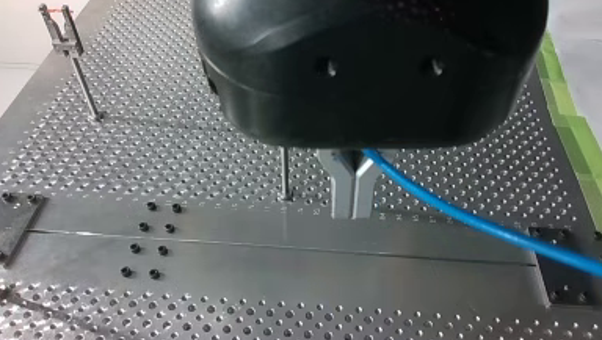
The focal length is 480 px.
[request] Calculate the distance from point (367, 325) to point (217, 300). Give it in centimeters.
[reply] 15.6 centimeters
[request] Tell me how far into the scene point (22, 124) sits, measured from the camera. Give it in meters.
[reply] 0.675 meters
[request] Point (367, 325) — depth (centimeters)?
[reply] 47.6 centimeters
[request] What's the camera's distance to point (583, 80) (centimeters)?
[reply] 76.3 centimeters
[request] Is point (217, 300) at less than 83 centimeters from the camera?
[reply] yes
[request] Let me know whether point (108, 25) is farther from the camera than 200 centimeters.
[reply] no
